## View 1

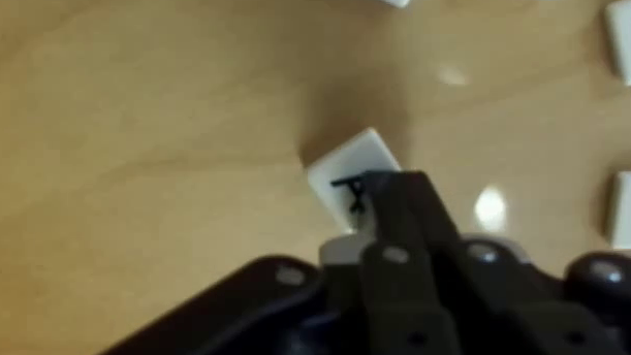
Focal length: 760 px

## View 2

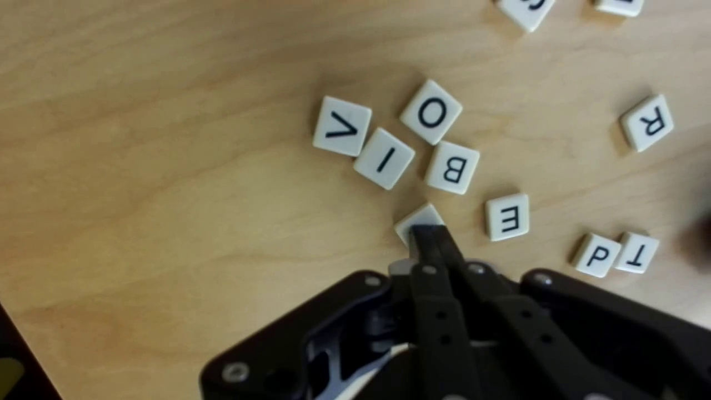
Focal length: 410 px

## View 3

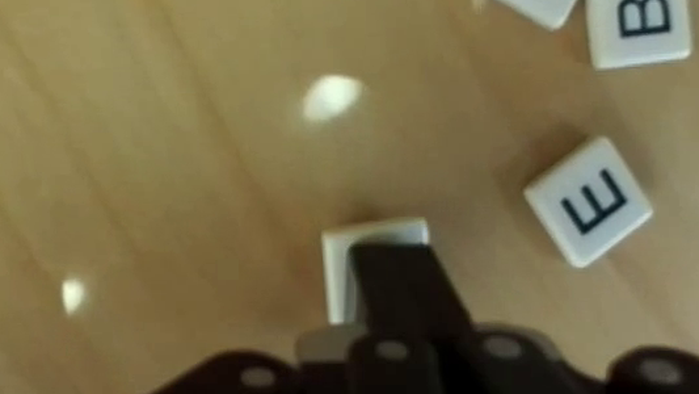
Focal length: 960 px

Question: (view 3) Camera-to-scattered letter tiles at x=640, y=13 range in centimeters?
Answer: Around 18.9cm.

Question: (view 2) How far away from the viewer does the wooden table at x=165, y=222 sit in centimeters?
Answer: The wooden table at x=165, y=222 sits about 15.3cm away.

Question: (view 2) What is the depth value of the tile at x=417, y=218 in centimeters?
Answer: Roughly 17.2cm from the viewpoint.

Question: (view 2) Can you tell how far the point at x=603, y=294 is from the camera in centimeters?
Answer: It's 11.4cm away.

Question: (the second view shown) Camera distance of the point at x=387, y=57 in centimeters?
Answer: Depth: 14.8cm.

